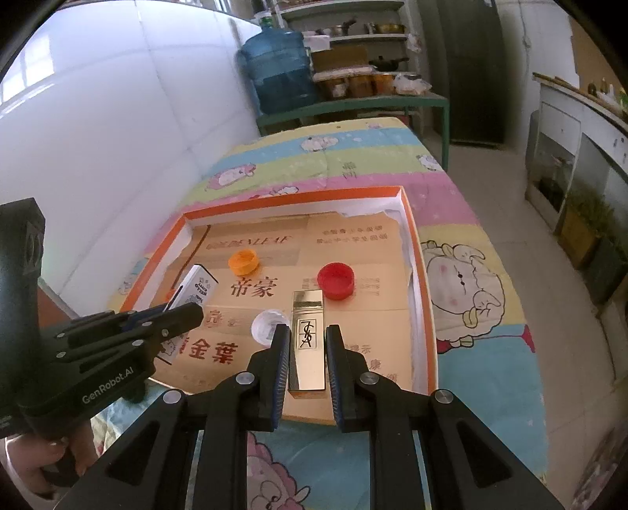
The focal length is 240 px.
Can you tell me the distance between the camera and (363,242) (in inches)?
9.37

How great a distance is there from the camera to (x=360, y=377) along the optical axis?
75 millimetres

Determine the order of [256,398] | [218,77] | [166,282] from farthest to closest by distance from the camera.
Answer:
[218,77] → [166,282] → [256,398]

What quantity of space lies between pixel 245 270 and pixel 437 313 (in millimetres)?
181

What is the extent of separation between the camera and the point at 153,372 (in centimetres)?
10.0

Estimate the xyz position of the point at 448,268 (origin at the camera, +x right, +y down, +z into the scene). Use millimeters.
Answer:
(126, 0, 198)

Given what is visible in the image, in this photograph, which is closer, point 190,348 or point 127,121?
point 190,348

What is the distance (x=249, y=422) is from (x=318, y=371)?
5.2cm

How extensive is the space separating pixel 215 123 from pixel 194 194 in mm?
315

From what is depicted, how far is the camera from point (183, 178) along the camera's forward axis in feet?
1.572

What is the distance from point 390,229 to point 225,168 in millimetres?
435

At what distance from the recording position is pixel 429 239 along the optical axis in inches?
8.94

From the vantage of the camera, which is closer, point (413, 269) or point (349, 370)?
point (349, 370)

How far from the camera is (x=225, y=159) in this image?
572mm

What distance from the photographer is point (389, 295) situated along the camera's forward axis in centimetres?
19.1

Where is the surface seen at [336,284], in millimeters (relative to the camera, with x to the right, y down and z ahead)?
(21, 13, 198)

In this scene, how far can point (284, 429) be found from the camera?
13.7cm

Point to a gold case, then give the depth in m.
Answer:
(307, 337), 0.120 m
